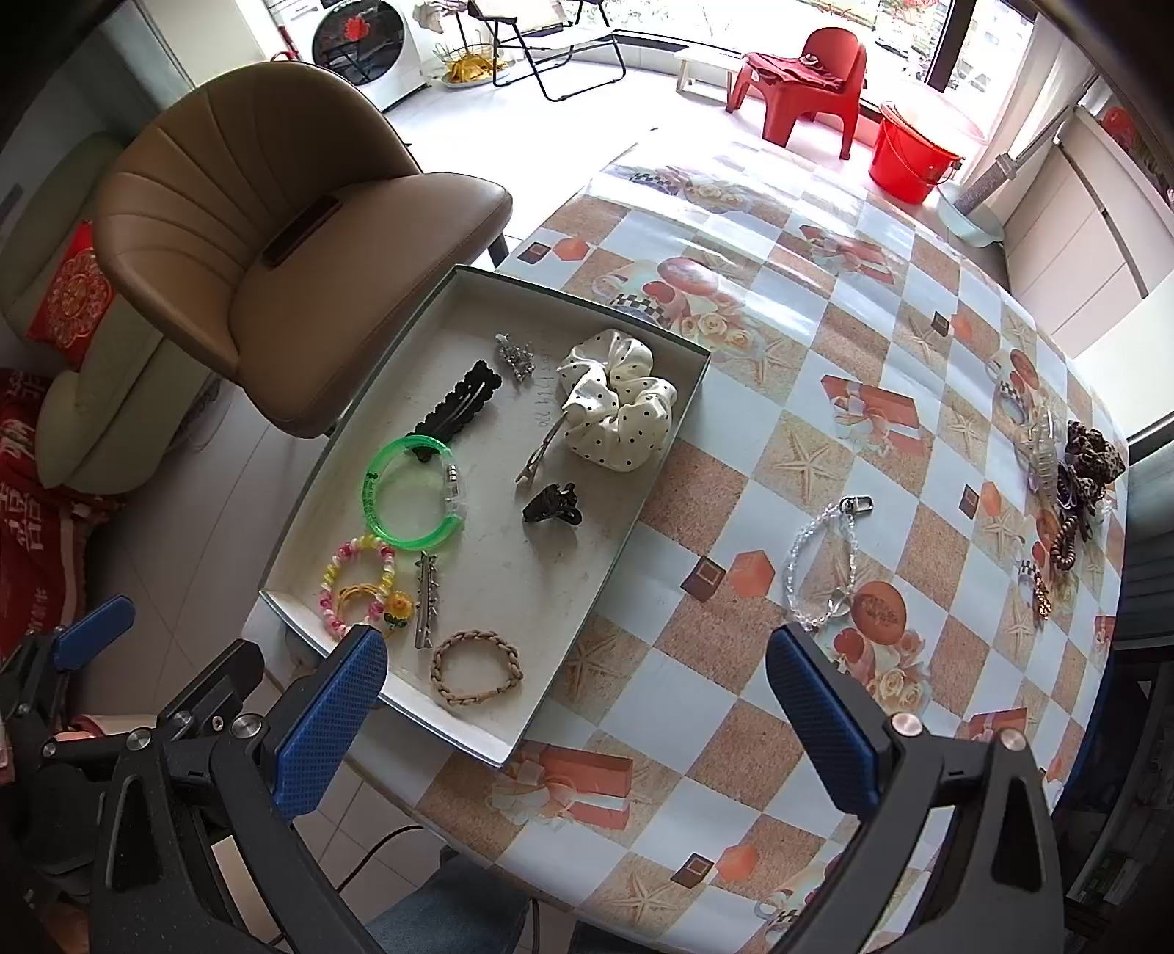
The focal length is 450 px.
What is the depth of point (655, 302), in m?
0.332
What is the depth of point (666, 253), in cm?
34.5
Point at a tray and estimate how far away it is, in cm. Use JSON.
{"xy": [523, 581], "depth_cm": 28.2}
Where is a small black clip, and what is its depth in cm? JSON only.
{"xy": [552, 501], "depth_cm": 26.6}
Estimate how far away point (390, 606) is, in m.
0.275
